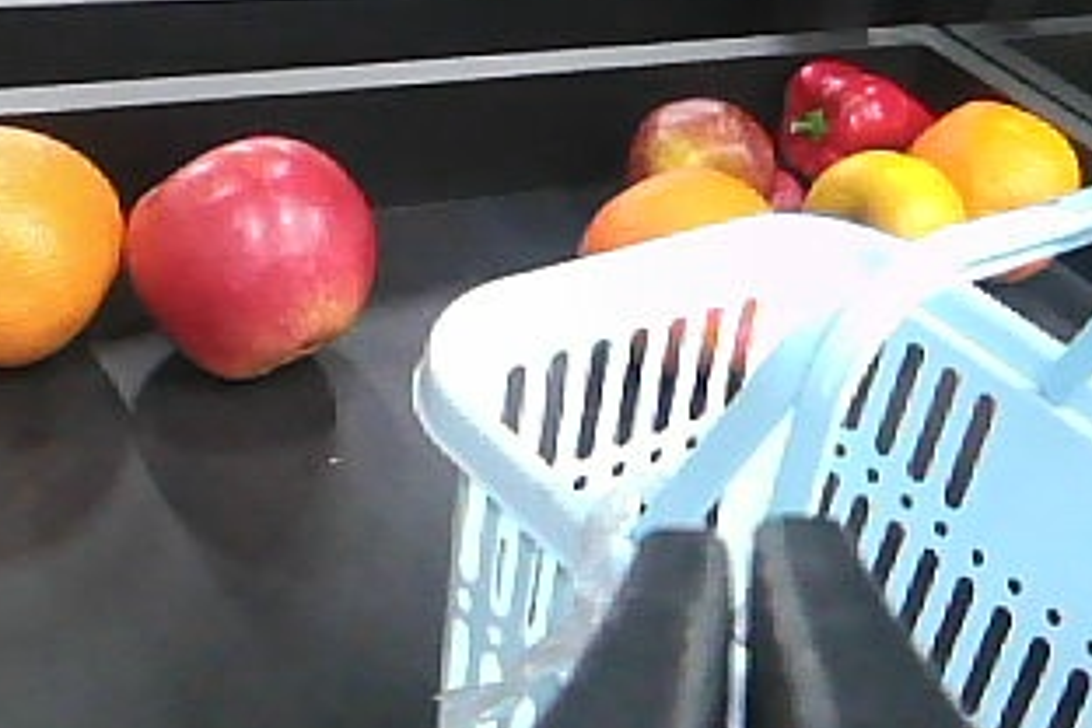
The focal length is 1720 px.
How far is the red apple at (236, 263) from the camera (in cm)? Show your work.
True size ≈ 9.2 cm
Edges: (148, 308), (364, 200)
Size in pixels = √((364 - 148)² + (308 - 200)²) = 241 px
Depth = focal length · true size / size in pixels = 1720 · 9.2 / 241 = 65.7 cm
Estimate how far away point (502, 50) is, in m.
0.983
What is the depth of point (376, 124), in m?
0.830
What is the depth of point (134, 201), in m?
0.770
